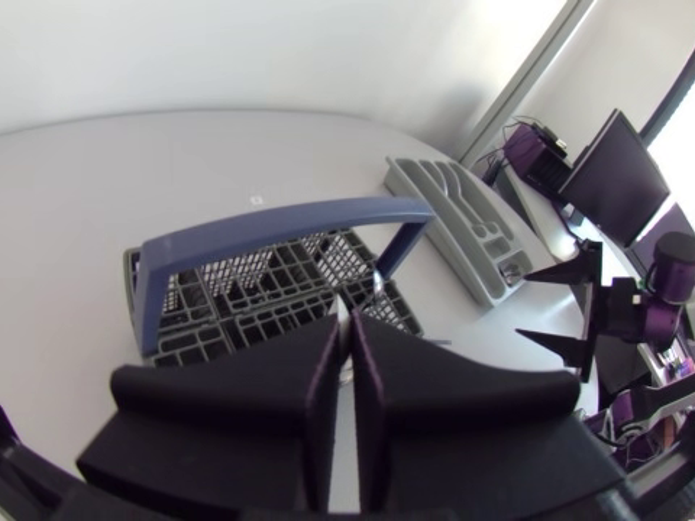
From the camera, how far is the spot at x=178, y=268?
129 mm, roughly.
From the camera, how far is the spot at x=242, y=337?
210 mm, roughly.
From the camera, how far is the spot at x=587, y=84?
1498 mm, roughly.
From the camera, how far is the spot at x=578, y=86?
1547 mm, roughly.
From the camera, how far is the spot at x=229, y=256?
139 mm, roughly.
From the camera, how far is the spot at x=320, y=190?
557 mm, roughly.
